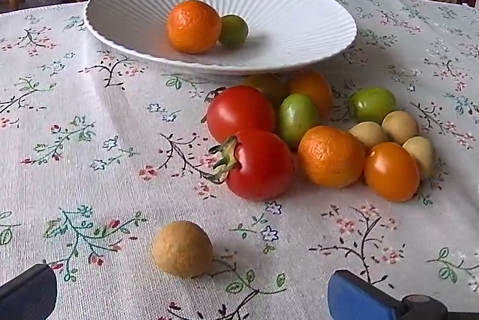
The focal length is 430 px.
To place the white ribbed plate near column 298, row 25 at the orange tomato near column 393, row 175, the robot would have to move it horizontally to the right in the image.
the small tan fruit near column 181, row 250 is the destination; in depth from the camera, the white ribbed plate near column 298, row 25 goes closer
the white ribbed plate near column 298, row 25 is the destination; in depth from the camera, the orange tomato near column 393, row 175 goes farther
To place the white ribbed plate near column 298, row 25 at the small tan fruit near column 181, row 250, the robot would have to move it horizontally to the left in the image.
In this shot, the vertical image direction of the small tan fruit near column 181, row 250 with respect to the white ribbed plate near column 298, row 25 is down.
Sliding the small tan fruit near column 181, row 250 over to the orange tomato near column 393, row 175 would move it in the image in this vertical direction: up.
